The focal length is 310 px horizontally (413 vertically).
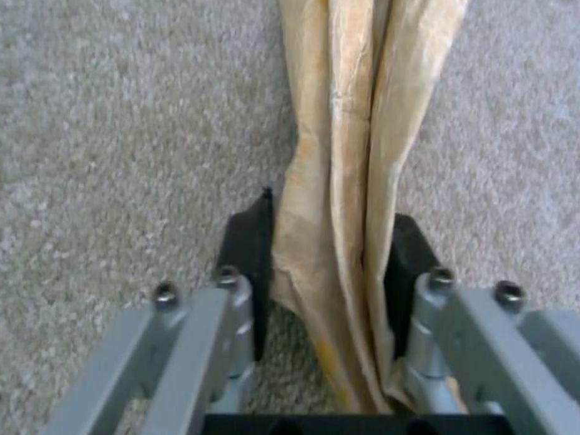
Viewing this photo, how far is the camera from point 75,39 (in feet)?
0.387

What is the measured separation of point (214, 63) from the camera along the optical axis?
0.446 ft

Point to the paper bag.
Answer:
(345, 146)

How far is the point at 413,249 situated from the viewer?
3.79 inches

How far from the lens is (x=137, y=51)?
0.125m

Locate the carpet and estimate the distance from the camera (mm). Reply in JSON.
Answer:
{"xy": [113, 115], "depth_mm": 115}

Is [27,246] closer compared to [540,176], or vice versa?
[27,246]

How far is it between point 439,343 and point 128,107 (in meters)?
0.123

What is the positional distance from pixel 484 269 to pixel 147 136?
0.166m

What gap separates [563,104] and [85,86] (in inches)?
11.69

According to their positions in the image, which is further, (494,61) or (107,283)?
(494,61)

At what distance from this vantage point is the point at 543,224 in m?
0.180

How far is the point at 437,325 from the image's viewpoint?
0.275ft

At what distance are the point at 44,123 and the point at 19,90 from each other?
0.012 meters

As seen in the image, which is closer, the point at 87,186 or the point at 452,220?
the point at 87,186

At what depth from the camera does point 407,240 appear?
9.9 cm

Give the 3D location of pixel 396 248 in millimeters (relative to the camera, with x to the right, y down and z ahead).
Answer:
(34, 7, 97)

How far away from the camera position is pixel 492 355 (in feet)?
0.206

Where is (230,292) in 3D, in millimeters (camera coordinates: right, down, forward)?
(-15, 15, 79)
